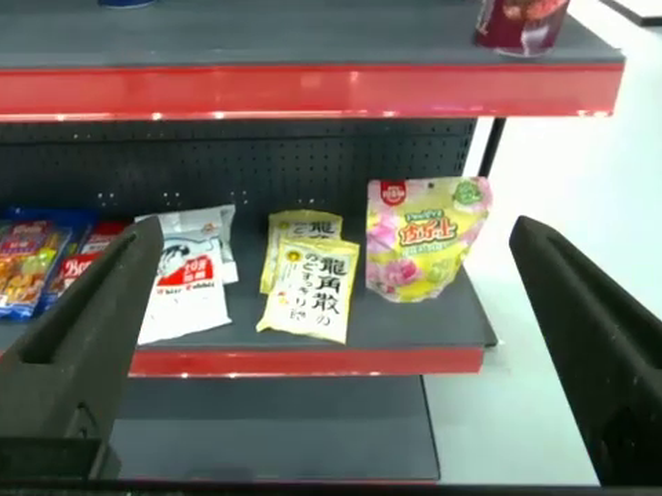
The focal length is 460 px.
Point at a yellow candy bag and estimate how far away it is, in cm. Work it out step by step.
Pixel: (428, 212)
Endpoints: (367, 239), (473, 239)
Span in the image = 473 − 367 = 106 px
Actual span ≈ 15.8 cm
Depth = focal length × actual span ÷ span in the image = 460 × 15.8 ÷ 106 = 68.6 cm
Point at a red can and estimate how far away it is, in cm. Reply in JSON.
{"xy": [519, 22], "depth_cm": 35.1}
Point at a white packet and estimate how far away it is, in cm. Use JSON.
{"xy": [185, 310], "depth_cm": 69.3}
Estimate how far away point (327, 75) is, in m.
0.362
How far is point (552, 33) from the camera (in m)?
0.359
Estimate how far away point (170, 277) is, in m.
0.714
